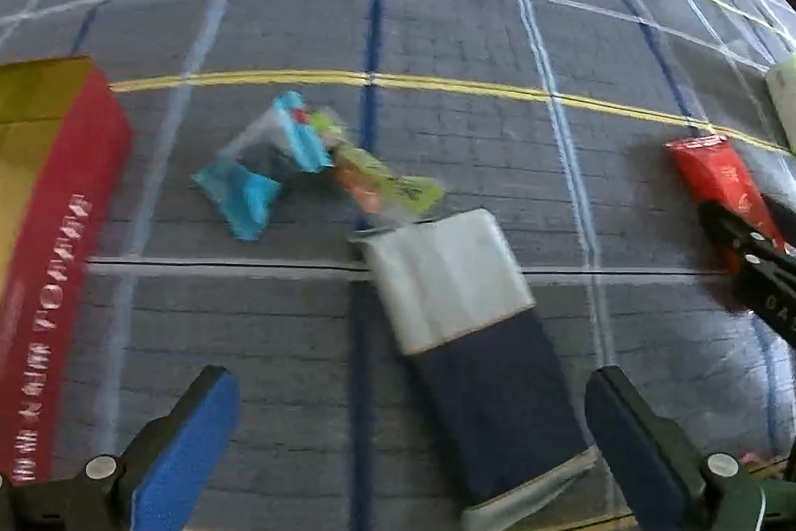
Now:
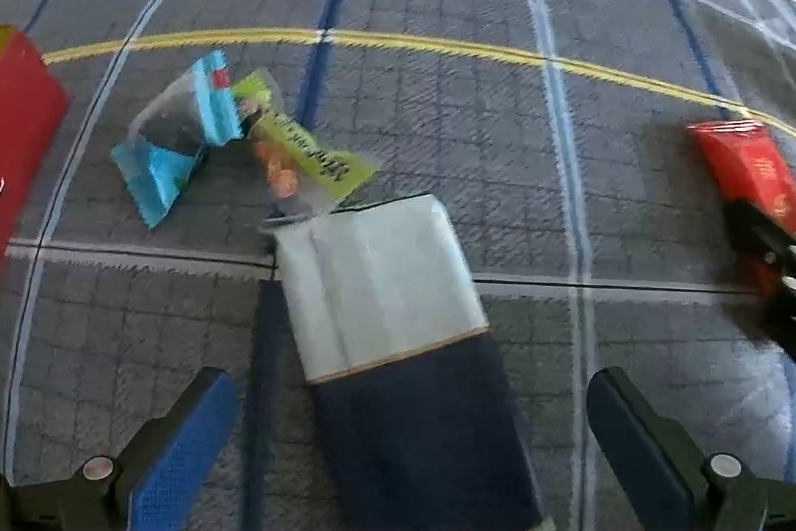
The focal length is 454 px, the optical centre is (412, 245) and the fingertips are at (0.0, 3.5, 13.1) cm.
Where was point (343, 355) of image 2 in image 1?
[432, 332]
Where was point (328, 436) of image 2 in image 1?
[428, 396]
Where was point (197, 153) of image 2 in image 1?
[284, 179]
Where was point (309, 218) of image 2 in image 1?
[395, 228]
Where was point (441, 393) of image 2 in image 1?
[506, 356]
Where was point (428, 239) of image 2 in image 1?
[486, 241]
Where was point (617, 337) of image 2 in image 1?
[623, 311]
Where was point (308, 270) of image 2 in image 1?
[399, 269]
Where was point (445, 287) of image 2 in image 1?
[501, 277]
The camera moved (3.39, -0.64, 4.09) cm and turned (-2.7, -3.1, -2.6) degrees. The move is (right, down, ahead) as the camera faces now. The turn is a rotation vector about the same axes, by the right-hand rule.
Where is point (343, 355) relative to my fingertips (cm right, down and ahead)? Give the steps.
In image 1: (432, 332)
Lens distortion: small
Without the rotation = (432, 332) rotated by (2.7, 3.1, 2.6) degrees = (453, 312)
Disparity in x = 453 − 343 = 110 px
Pixels from centre = 453 − 412 = 41 px
Depth = (focal length × move right − pixels from centre × move ahead) / disparity = (454 × 3.39 − 41 × 4.09) / 110 = (1539.06 − 167.69) / 110 = 1371.37 / 110 = 12.5 cm
Right of the camera = (x − centre x) × depth / focal length = (343 − 412) × 12.5 / 454 = -1.9 cm
Down from the camera = (y − centre y) × depth / focal length = (355 − 245) × 12.5 / 454 = 3.0 cm
Offset = (right, down, depth) − fingertips = (-1.9, 3.0, 12.5) − (0.0, 3.5, 13.1) = (-1.9, -0.5, -0.6) cm
Between the fingers? yes
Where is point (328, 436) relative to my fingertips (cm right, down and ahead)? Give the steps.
In image 1: (428, 396)
Lens distortion: significant, but it mostly cancels in the depth
Without the rotation = (428, 396) rotated by (2.7, 3.1, 2.6) degrees = (446, 374)
Disparity in x = 446 − 328 = 118 px
Pixels from centre = 446 − 412 = 34 px
Depth = (focal length × move right − pixels from centre × move ahead) / disparity = (454 × 3.39 − 34 × 4.09) / 118 = (1539.06 − 139.06) / 118 = 1400 / 118 = 11.9 cm
Right of the camera ≈ -2.4 cm
Down from the camera ≈ 5.4 cm
Offset = (right, down, depth) − fingertips = (-2.4, 5.4, 11.9) − (0.0, 3.5, 13.1) = (-2.4, 1.9, -1.2) cm
Between the fingers? maybe
